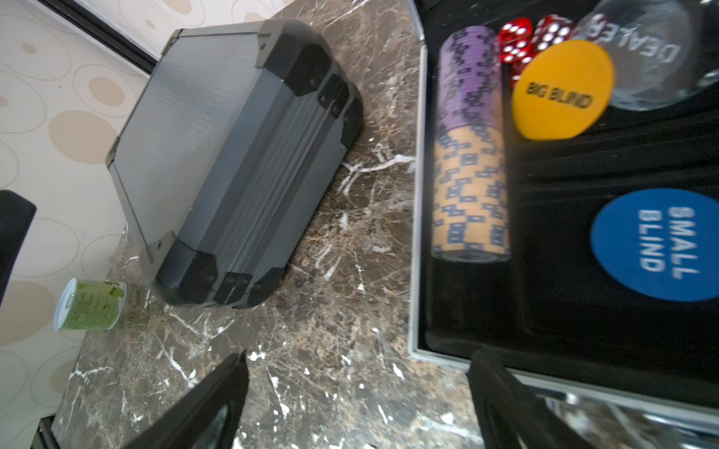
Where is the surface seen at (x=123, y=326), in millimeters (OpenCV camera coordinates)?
(-382, 157, 408)

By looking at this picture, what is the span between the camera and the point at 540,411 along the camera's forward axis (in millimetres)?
64

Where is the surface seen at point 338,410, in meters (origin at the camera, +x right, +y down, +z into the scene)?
(-0.013, 0.126, 0.181)

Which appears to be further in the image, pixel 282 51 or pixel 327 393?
pixel 327 393

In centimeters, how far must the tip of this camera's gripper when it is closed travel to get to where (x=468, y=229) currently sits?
7.9

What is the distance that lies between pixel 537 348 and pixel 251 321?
23.9 centimetres

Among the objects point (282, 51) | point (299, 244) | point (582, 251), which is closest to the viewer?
point (582, 251)

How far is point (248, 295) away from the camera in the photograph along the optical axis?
21.7 cm

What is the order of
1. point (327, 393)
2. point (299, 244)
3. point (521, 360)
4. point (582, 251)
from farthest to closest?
point (299, 244) > point (327, 393) > point (582, 251) > point (521, 360)

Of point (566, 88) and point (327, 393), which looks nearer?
point (566, 88)

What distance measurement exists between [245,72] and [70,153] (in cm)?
61.6

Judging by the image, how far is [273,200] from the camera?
0.651 feet

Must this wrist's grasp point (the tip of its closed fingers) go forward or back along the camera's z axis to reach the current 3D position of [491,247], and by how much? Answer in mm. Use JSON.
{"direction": "forward", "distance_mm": 27}

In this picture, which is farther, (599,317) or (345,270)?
(345,270)

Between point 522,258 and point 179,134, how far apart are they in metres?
0.279

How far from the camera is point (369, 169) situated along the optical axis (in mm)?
230

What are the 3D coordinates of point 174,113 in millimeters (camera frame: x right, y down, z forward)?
(-180, -101, 247)

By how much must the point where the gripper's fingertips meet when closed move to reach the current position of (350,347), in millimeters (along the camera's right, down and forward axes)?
(-6, 37, 94)

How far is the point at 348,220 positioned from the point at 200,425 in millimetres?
170

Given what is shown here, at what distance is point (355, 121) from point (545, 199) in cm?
15.6

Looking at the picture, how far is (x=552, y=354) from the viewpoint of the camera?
0.340 ft

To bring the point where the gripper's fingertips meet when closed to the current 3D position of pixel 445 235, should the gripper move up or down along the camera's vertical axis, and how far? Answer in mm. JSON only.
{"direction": "up", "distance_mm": 45}

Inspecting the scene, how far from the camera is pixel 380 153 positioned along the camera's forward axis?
9.02 inches

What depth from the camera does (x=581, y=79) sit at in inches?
5.18

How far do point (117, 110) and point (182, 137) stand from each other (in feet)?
1.899

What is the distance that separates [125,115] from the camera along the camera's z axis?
1.962ft

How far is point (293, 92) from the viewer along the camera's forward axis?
177mm
